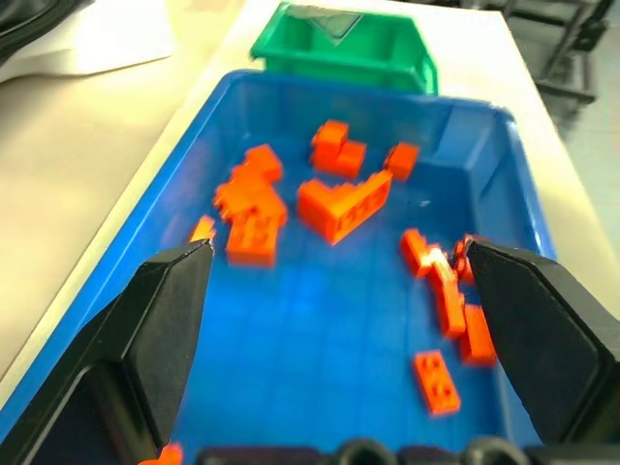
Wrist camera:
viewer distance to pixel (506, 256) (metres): 0.08
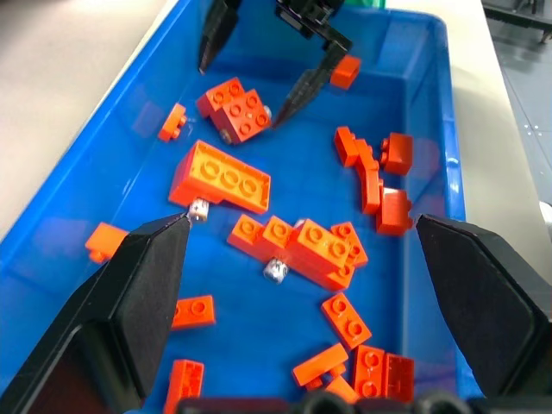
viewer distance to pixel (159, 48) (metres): 0.26
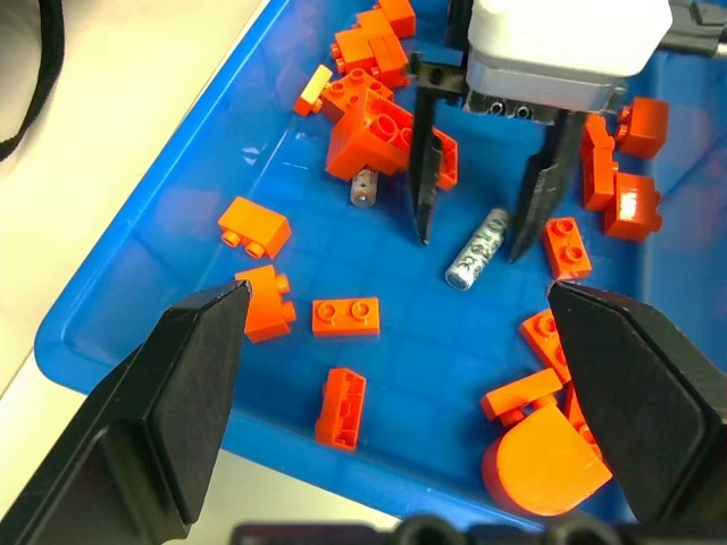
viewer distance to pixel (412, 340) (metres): 0.20
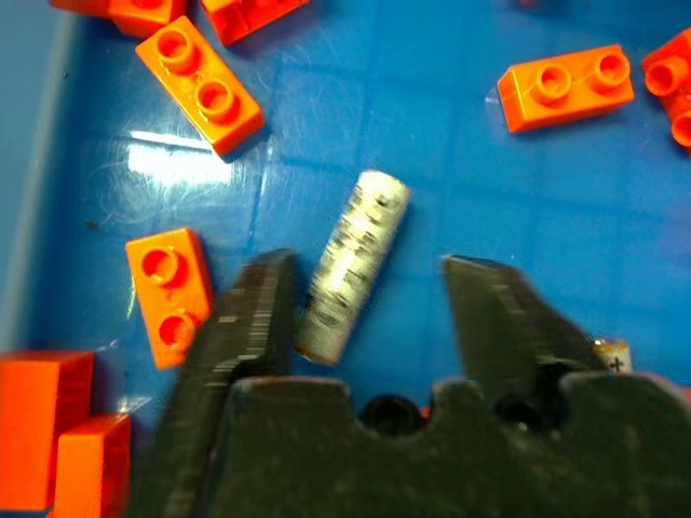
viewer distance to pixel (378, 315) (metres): 0.11
